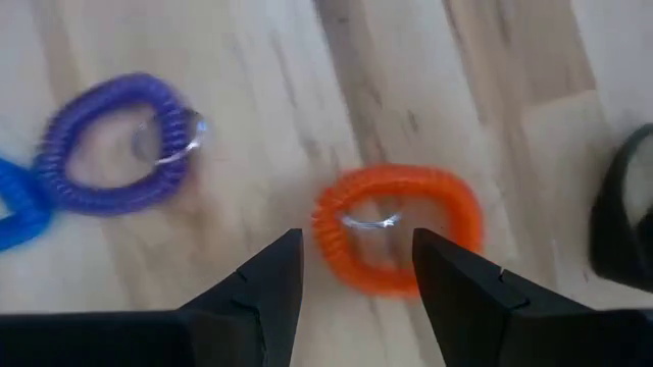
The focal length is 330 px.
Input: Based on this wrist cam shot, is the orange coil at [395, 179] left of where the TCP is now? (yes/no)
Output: No.
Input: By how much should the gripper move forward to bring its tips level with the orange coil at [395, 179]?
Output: About 0.008 m.
